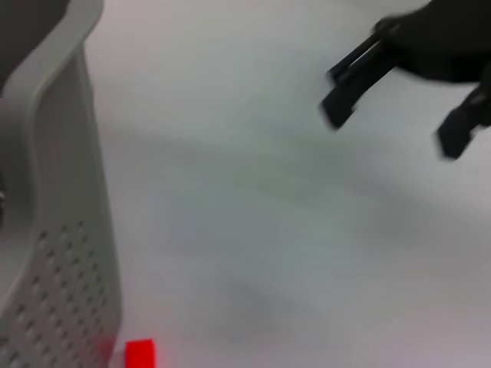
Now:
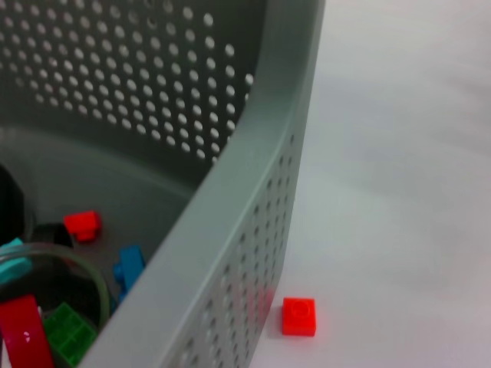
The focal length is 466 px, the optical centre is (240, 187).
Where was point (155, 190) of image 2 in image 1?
out of view
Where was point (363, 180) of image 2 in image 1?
[197, 221]
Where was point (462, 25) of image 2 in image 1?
[281, 71]
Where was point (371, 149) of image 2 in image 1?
[205, 191]
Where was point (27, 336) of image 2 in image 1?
out of view
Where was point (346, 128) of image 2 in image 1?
[183, 173]
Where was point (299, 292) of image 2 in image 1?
[139, 334]
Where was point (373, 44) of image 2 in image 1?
[206, 93]
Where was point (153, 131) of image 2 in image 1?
out of view
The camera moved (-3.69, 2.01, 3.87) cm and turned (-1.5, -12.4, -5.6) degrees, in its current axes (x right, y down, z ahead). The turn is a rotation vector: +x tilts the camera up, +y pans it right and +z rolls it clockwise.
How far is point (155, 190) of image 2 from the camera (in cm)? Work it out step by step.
In image 1: out of view, so can't triangulate
Depth ≈ 28.8 cm
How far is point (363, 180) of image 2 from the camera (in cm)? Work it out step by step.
In image 1: (197, 221)
Lens distortion: small
Corrected for the turn = (197, 221) rotated by (1.5, 12.4, 5.6) degrees = (296, 209)
Disparity in x = 296 - 363 = -67 px
Pixels from centre = 296 - 240 = 56 px
Depth = (focal length · move right - pixels from centre · move ahead) / disparity = (466 · (-3.69) - 56 · 3.87) / (-67) = (-1719.54 - 216.72) / (-67) = -1936.26 / (-67) = 28.9 cm
